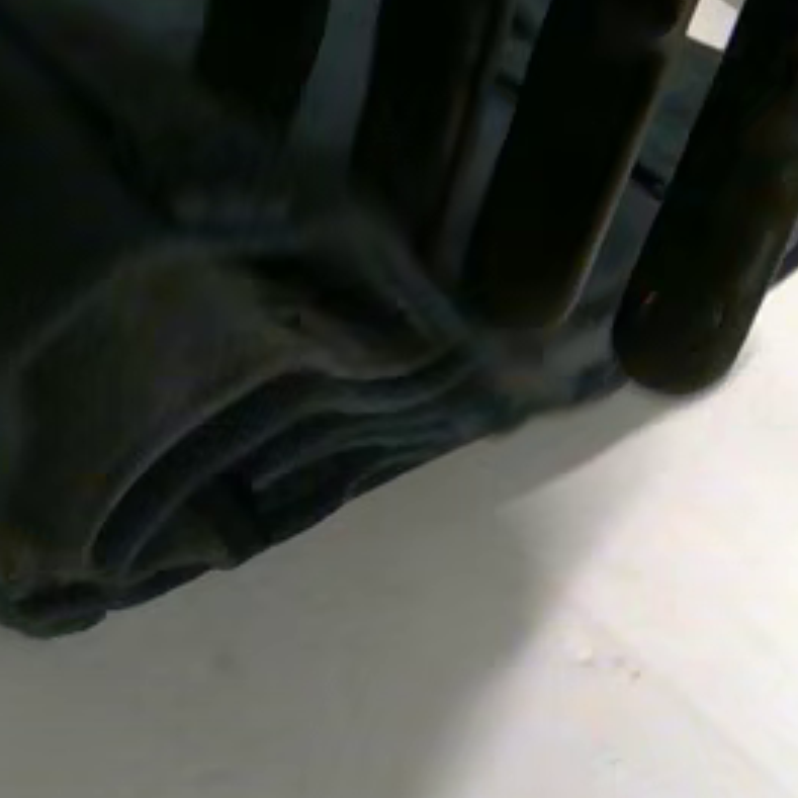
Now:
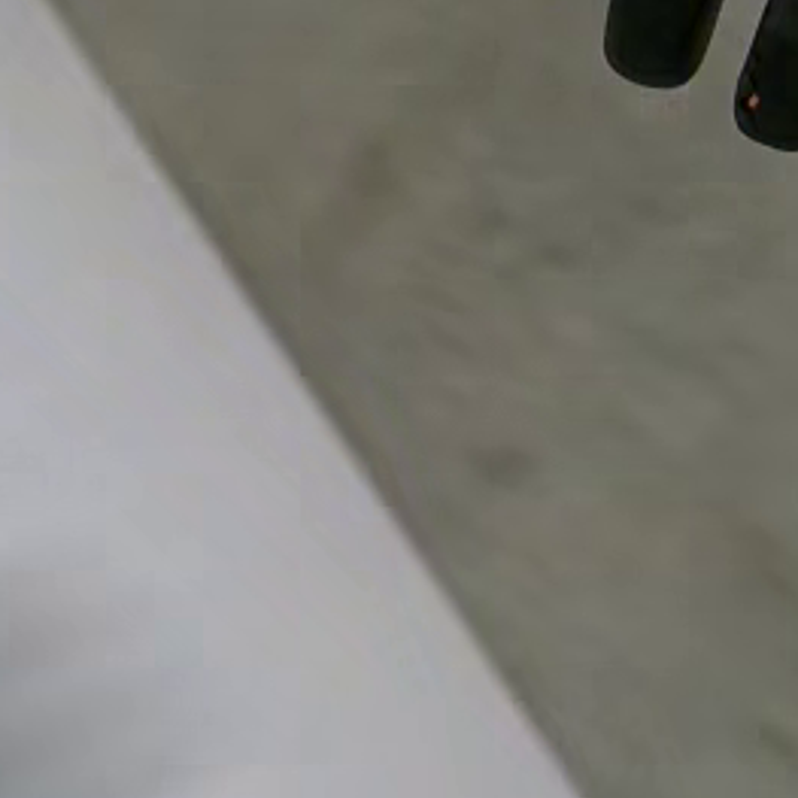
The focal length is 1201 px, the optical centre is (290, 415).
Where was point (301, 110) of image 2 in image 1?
out of view
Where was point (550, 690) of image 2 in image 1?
out of view
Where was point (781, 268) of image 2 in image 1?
out of view
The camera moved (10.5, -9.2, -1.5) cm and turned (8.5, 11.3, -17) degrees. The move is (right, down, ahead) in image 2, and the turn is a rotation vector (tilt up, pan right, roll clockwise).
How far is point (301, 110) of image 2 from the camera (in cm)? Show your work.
Same point in image 1: out of view, so can't triangulate
Estimated depth ≈ 72.2 cm
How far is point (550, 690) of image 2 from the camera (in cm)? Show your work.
Same point in image 1: out of view, so can't triangulate
Estimated depth ≈ 67.3 cm
